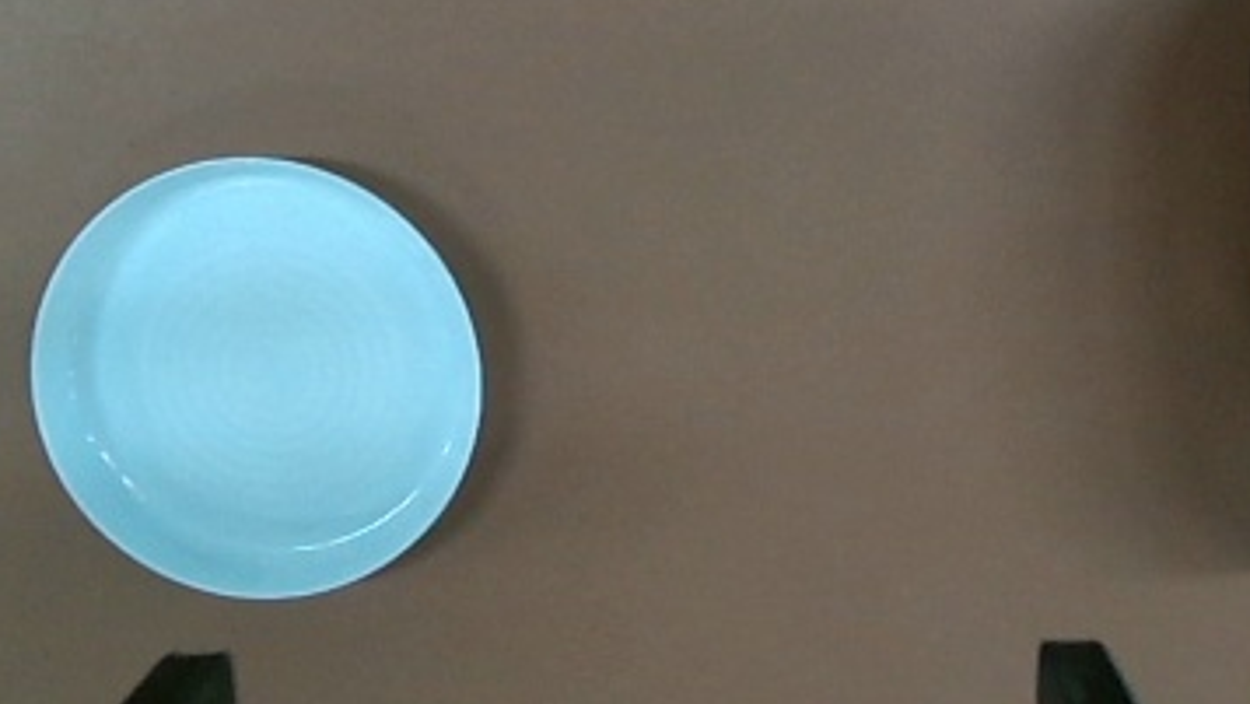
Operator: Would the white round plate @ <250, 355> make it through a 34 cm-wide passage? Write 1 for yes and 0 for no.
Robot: 1
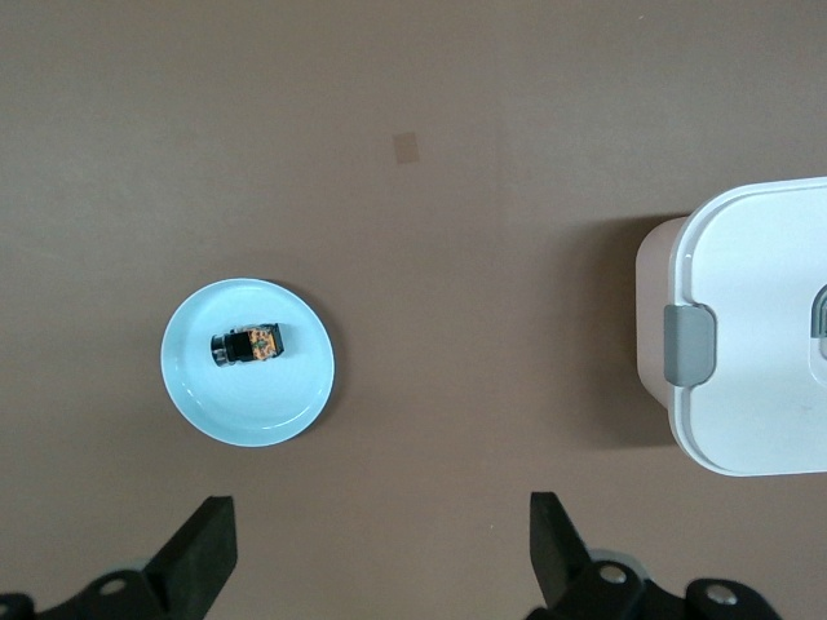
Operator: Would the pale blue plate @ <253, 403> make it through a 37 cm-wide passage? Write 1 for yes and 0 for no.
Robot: 1
